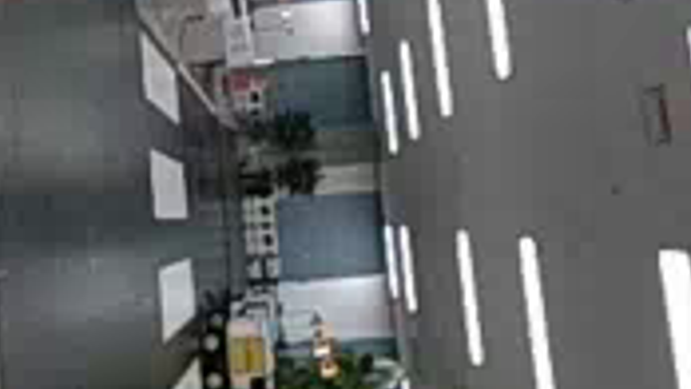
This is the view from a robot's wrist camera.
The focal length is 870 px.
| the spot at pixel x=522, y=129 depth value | 6.4 m |
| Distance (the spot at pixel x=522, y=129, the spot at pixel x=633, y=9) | 2.2 m |
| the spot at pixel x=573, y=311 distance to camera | 5.7 m |
